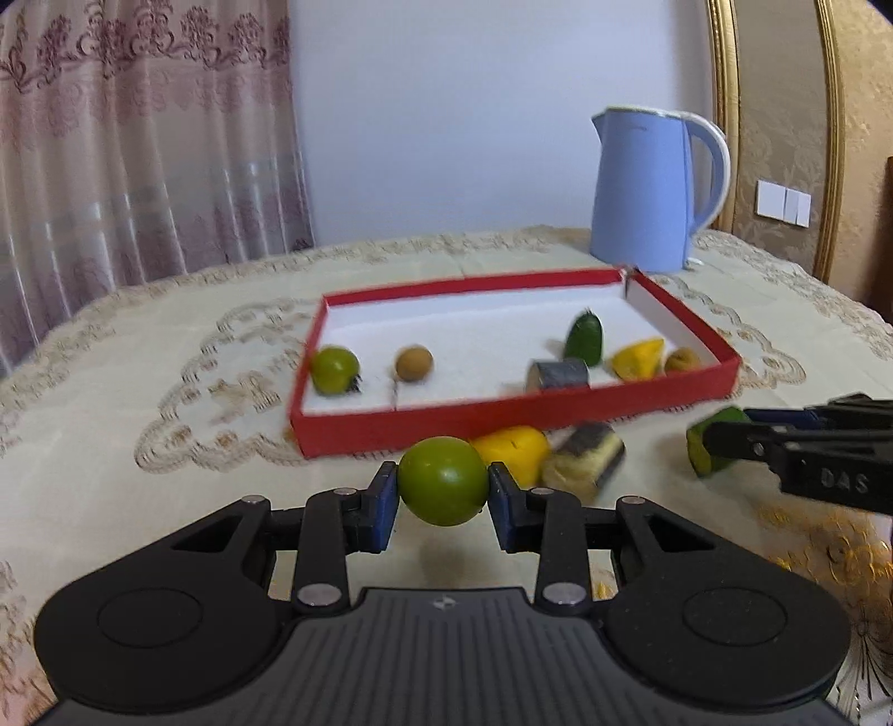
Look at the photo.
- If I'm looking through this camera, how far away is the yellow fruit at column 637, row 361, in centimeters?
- 28.2 centimeters
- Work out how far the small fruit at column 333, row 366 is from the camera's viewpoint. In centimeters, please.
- 28.1 centimeters
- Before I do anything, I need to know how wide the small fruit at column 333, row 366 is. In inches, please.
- 1.4 inches
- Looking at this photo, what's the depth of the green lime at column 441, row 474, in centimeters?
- 13.2 centimeters
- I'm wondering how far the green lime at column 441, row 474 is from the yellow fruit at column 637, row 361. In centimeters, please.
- 21.0 centimeters
